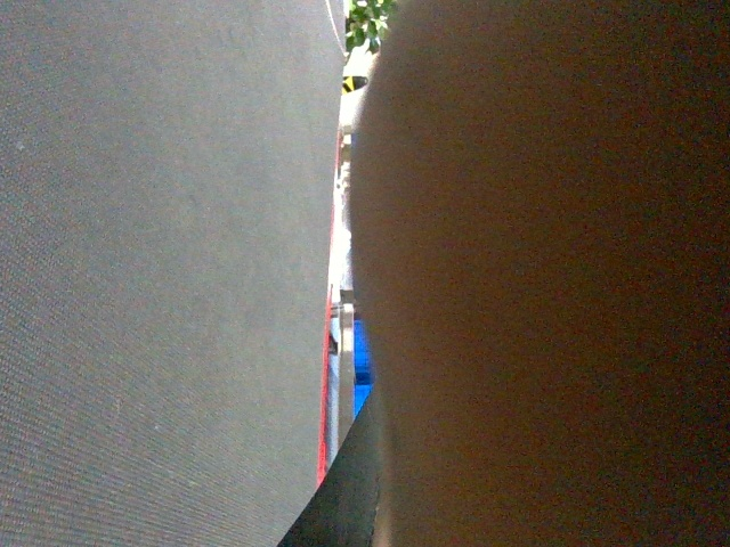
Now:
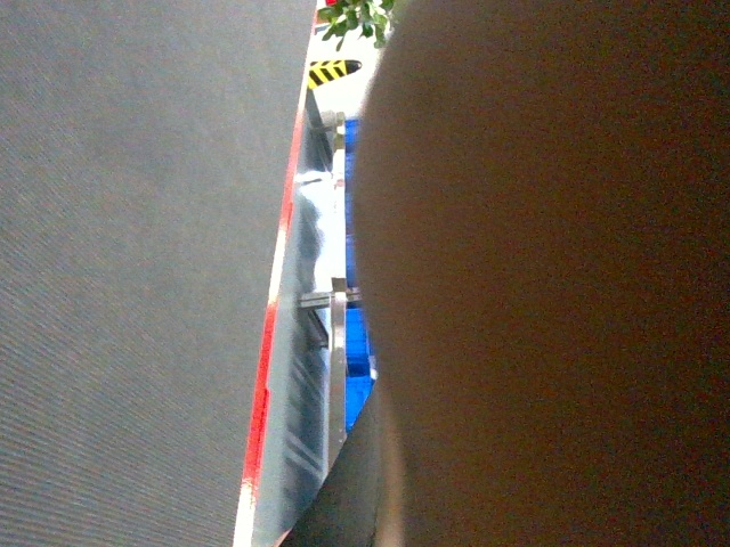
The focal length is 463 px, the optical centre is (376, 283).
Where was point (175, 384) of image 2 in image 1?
[288, 474]
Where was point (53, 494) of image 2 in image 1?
out of view
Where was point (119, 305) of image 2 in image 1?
[263, 434]
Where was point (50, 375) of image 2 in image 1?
[243, 493]
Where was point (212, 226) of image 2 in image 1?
[296, 344]
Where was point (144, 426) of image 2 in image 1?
[278, 509]
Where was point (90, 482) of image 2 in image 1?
out of view
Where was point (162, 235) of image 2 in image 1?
[276, 371]
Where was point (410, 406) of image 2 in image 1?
on the gripper
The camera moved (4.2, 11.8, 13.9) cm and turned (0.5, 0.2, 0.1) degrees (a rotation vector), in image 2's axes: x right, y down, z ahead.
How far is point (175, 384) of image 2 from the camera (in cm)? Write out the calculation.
In image 1: (288, 474)
Lens distortion: small
Without the rotation = (288, 474) rotated by (-0.5, -0.2, -0.1) degrees = (286, 479)
Shift in x = 286 − 175 = 111 px
Pixels from centre = 286 − 376 = -90 px
Depth = (focal length × move right − pixels from centre × move ahead) / shift = (463 × 4.2 − (-90) × 13.9) / 111 = (1944.6 − (-1251)) / 111 = 3195.6 / 111 = 28.8 cm
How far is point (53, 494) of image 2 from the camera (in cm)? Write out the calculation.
In image 1: out of view, so can't triangulate
Depth by eye ≈ 19.1 cm
